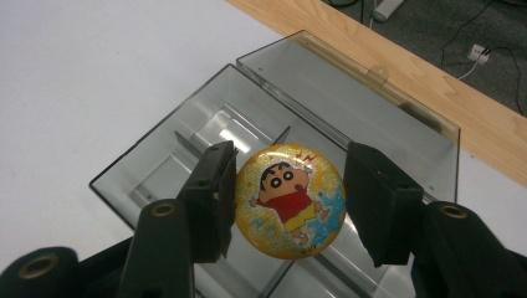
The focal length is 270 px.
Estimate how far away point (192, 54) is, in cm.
25.4
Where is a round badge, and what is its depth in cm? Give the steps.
Location: (290, 189)
Opposite edges: (290, 144), (290, 258)
Apparent size = 258 - 144 = 114 px
Physical size ≈ 3.7 cm
Distance = focal length · physical size / apparent size = 270 · 3.7 / 114 = 8.8 cm
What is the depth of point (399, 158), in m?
0.23
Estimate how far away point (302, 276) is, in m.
0.18
